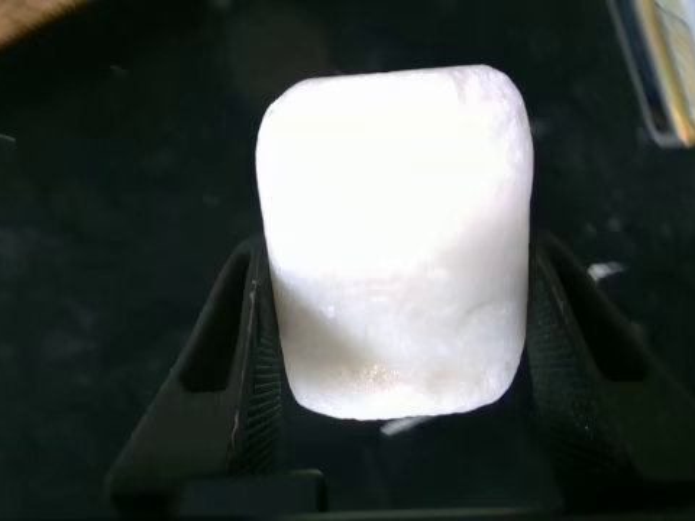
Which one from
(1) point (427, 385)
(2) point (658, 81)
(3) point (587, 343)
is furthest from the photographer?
(2) point (658, 81)

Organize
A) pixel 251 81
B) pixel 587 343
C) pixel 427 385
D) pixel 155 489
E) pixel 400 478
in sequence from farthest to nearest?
pixel 400 478, pixel 251 81, pixel 427 385, pixel 587 343, pixel 155 489

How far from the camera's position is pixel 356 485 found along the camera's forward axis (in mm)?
216

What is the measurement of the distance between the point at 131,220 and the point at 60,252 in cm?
3.7

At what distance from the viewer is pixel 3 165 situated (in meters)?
0.20

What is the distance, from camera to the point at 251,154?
195 mm

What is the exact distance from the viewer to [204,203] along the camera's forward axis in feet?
0.66

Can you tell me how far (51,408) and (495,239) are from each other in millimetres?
230

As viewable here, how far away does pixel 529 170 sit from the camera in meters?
0.10

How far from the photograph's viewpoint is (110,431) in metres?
0.23

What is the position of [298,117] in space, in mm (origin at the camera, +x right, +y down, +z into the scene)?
(-10, -31, 102)

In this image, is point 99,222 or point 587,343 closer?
point 587,343

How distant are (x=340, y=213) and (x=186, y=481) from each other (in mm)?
59

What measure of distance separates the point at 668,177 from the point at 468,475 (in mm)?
154

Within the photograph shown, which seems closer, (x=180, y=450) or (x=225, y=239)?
(x=180, y=450)

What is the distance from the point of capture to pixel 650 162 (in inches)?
7.17

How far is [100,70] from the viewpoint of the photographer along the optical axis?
193 mm

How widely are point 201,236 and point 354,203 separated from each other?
122mm

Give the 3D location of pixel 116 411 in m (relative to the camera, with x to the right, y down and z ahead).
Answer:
(-0.111, 0.073, 0.225)

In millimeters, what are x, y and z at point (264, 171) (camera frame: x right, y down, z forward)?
(-19, -20, 107)

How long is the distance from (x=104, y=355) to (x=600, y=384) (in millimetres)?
212

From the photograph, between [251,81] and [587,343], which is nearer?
[587,343]

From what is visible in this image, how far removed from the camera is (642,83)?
0.17m
